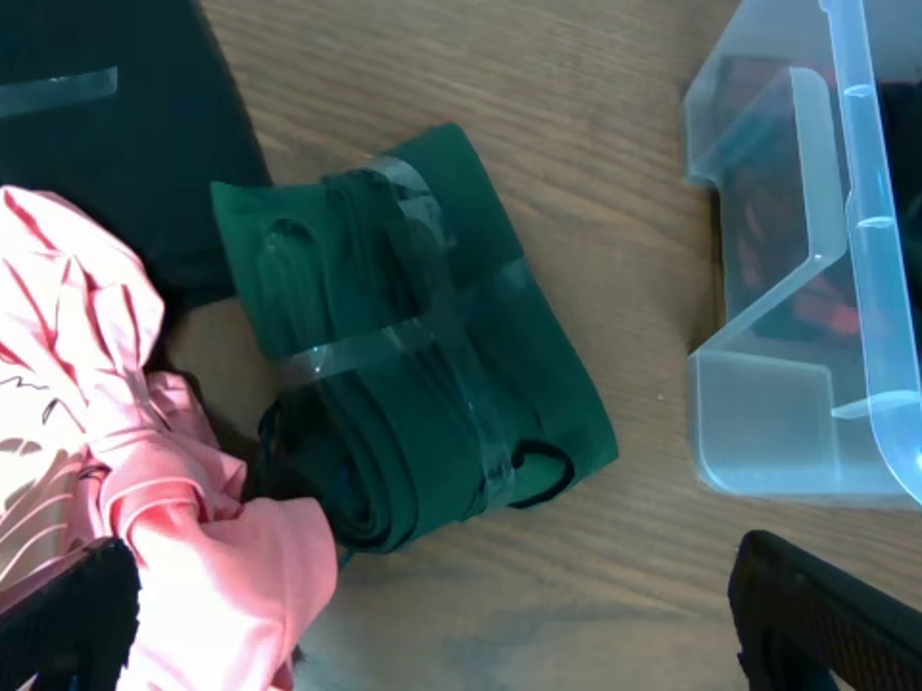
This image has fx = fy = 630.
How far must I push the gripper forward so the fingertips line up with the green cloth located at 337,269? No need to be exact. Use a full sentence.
The axial distance from the jaws to the green cloth located at 337,269 is 163 millimetres.
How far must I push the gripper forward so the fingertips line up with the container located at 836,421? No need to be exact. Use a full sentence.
The axial distance from the jaws to the container located at 836,421 is 100 millimetres.
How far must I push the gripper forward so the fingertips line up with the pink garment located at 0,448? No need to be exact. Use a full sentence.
The axial distance from the jaws to the pink garment located at 0,448 is 112 millimetres.
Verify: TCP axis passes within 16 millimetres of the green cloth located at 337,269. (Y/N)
N
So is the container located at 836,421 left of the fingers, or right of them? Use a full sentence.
With the gripper as reference, the container located at 836,421 sits to the right.
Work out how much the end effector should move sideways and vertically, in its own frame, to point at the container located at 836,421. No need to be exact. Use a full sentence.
In gripper coordinates, pointing the fingers straight at the container located at 836,421 calls for a shift of 136 millimetres to the right and 38 millimetres down.
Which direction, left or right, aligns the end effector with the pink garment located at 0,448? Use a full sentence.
The side of the gripper that the pink garment located at 0,448 is on is the left.
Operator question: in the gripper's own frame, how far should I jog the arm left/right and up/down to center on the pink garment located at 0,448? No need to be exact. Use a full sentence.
To line the gripper up with the pink garment located at 0,448 in its own frame, it should move 150 millimetres to the left and 58 millimetres down.
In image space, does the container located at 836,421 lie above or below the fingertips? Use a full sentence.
The container located at 836,421 appears above the fingertips in the image.
